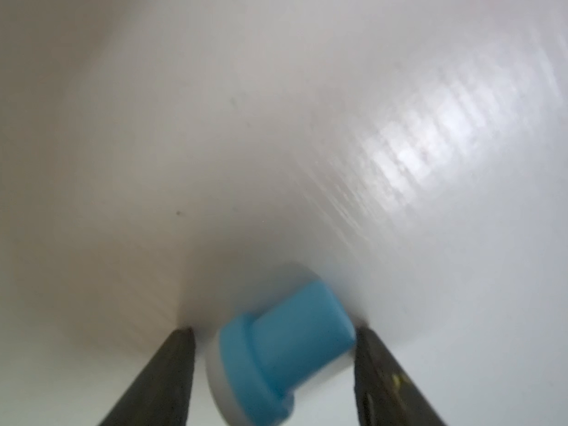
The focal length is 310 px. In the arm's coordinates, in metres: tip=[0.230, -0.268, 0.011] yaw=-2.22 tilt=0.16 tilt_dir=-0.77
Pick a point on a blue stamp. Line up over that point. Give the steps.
Blue stamp: pixel (291, 340)
Where the gripper would land: (272, 344)
Gap right in the picture ≈ 0.004 m
Gap up in the picture ≈ 0.016 m
Picture right, in the arm's axes = (cos(yaw), sin(yaw)) = (cos(-2.22), sin(-2.22)) = (-0.605, -0.797)
Picture up, in the arm's axes = (-sin(yaw), cos(yaw)) = (0.797, -0.605)
Move = gap right * picture right + gap up * picture up = 0.004 * (-0.605, -0.797) + 0.016 * (0.797, -0.605) = (0.010, -0.013) m
Target = tip + move = (0.230, -0.268) + (0.010, -0.013) = (0.240, -0.281) m
Distance to move = sqrt(0.010^2 + (-0.013)^2) = 0.016 m
Lined up to begin with (within 0.02 m)? 0.016 < 0.02, so yes
